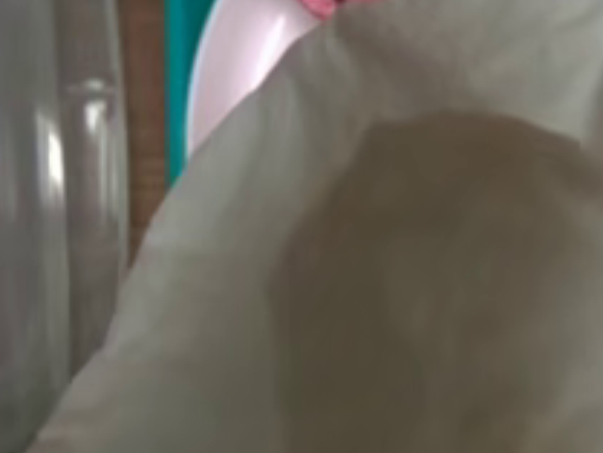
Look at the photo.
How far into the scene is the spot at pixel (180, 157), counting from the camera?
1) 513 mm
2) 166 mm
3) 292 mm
3) 292 mm
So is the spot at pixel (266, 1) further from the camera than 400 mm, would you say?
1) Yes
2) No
2) No
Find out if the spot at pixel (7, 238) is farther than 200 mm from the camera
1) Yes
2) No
1) Yes
